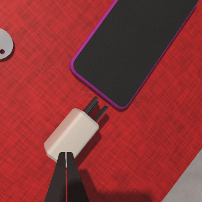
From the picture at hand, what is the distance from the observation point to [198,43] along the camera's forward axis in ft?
0.755

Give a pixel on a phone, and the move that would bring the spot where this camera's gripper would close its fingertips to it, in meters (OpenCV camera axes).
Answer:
(128, 46), offset (0.047, -0.086, 0.066)

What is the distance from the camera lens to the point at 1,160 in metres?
0.157

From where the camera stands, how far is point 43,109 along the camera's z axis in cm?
16.8

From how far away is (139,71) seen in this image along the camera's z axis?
0.194m

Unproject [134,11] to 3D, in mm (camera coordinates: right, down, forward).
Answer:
(30, -83, 186)

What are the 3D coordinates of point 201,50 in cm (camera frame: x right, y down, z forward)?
(10.9, -5.6, 23.3)

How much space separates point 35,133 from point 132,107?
100 millimetres

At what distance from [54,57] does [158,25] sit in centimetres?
10.6

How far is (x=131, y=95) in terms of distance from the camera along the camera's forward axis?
193 millimetres

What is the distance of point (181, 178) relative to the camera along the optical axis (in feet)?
2.138

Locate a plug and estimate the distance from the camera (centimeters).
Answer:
(73,132), 15.3 centimeters

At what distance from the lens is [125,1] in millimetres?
181

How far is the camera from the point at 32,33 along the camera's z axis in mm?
158

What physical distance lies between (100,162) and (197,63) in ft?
0.504
